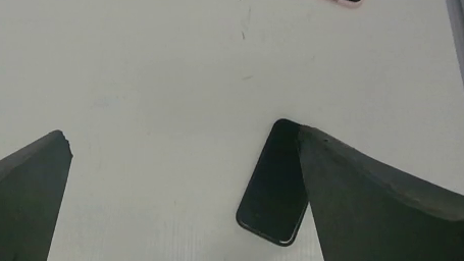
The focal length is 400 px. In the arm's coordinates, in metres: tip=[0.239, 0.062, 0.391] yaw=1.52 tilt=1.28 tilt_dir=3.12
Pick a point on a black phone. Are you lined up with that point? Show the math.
Black phone: pixel (273, 190)
Spot straight below the gripper: (224, 217)
Offset right in the image ~ 0.064 m
Offset up in the image ~ 0.030 m
Image right, in the arm's axes = (cos(yaw), sin(yaw)) = (cos(1.52), sin(1.52)) = (0.051, 0.999)
Image up, in the arm's axes = (-sin(yaw), cos(yaw)) = (-0.999, 0.051)
Move = offset right * image right + offset up * image up = 0.064 * (0.051, 0.999) + 0.030 * (-0.999, 0.051) = (-0.027, 0.065) m
Goal = tip + move = (0.239, 0.062) + (-0.027, 0.065) = (0.212, 0.127) m
Distance to move = sqrt((-0.027)**2 + 0.065**2) = 0.070 m
Lined up (within 0.02 m)? 0.070 >= 0.02, so no
